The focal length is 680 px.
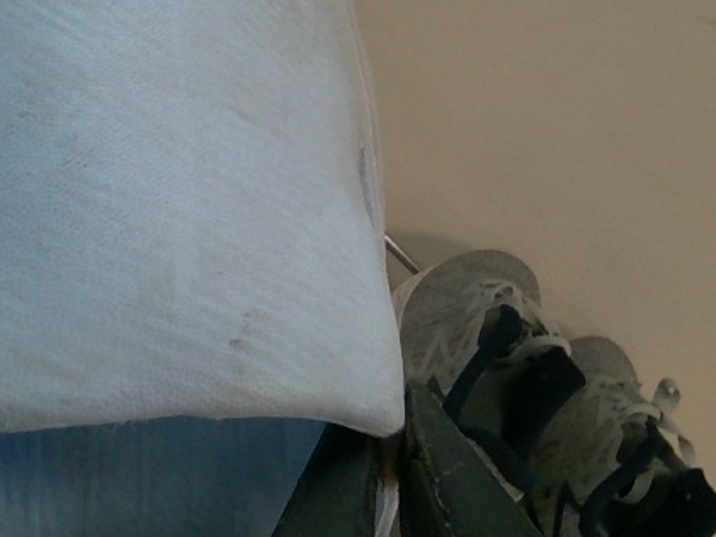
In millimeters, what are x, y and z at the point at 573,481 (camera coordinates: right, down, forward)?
(107, 106, 341)

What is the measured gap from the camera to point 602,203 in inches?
17.58

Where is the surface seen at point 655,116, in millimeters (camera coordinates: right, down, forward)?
(178, -91, 409)

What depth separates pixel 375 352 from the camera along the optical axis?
3.30 inches

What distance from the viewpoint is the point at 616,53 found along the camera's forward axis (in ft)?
1.311

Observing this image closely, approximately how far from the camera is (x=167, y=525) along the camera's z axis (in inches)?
4.37

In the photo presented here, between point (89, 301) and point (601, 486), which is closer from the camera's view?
point (89, 301)

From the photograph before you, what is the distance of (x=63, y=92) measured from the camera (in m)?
0.071

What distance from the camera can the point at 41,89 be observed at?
71 mm

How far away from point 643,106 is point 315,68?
1.208ft

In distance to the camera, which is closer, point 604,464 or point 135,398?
point 135,398

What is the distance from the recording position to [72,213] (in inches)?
2.67

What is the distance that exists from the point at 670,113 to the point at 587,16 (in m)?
0.076

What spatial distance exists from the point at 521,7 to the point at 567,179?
114 mm

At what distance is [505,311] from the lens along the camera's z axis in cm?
34.9
